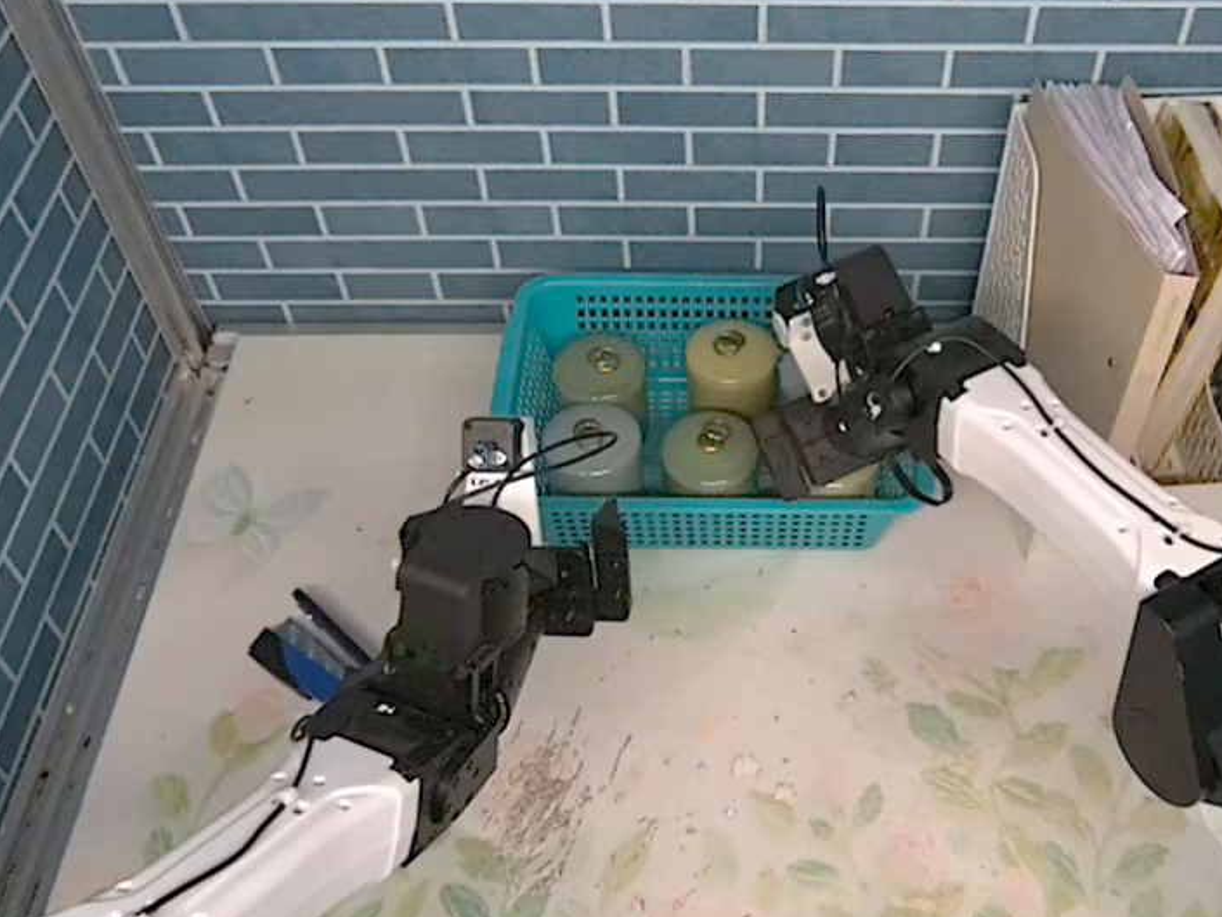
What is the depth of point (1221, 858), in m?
0.67
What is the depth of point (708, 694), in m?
0.99
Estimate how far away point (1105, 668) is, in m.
1.01
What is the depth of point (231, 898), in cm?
50.1
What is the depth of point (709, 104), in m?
1.08
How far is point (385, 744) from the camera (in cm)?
62.3
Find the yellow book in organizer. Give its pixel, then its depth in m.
(1212, 241), 0.944 m
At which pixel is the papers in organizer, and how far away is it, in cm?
(1106, 129), 96.3 cm
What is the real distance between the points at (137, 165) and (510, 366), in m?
0.38
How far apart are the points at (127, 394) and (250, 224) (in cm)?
19.4
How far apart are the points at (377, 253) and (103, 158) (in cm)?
23.9
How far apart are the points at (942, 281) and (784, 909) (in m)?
0.62
